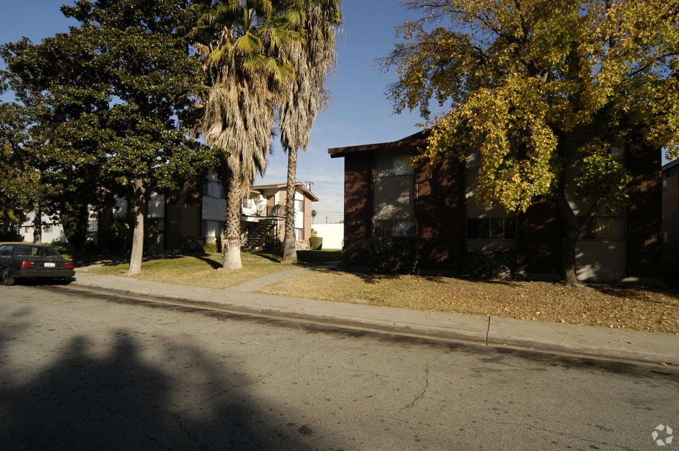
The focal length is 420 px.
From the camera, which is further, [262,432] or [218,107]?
[218,107]

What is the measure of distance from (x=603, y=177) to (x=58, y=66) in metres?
19.4

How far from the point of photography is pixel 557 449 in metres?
3.71

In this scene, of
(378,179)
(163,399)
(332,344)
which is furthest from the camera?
(378,179)

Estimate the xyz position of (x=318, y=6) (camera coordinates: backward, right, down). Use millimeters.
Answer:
(-20172, -1035, -10631)

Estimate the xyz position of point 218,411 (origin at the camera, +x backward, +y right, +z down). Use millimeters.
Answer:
(-4270, -1242, 1913)

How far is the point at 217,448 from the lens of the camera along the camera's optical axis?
354 centimetres

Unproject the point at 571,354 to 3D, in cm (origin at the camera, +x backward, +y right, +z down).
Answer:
(-738, 412, 229)

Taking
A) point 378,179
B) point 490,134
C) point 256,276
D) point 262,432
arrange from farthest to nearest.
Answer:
point 378,179 > point 256,276 > point 490,134 > point 262,432

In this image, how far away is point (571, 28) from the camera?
38.7 ft

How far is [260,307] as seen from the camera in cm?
1091

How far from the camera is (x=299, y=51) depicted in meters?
19.6

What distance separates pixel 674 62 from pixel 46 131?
20274 mm

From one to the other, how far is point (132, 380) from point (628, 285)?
15.5 m

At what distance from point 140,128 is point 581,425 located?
632 inches

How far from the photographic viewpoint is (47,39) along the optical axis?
1544 cm

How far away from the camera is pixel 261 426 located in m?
3.96

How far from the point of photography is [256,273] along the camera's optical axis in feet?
54.8

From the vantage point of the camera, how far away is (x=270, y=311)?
420 inches

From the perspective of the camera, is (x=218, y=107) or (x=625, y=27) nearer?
(x=625, y=27)

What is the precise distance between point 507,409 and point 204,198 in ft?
93.6

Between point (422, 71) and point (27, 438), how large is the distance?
13804mm
